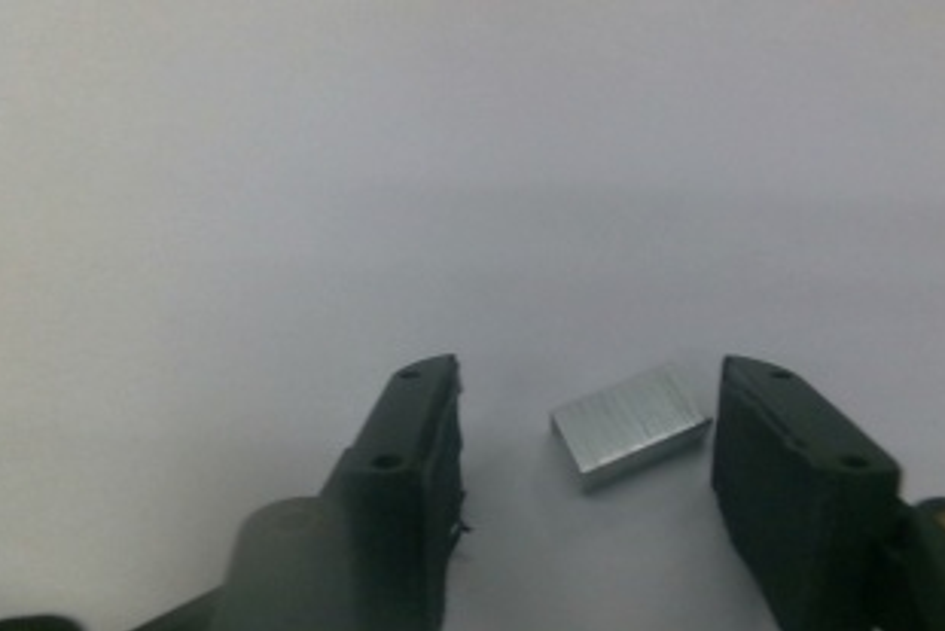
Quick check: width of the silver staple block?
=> 0.6 in.
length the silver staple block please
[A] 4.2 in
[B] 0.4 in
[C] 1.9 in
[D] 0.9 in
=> [D] 0.9 in
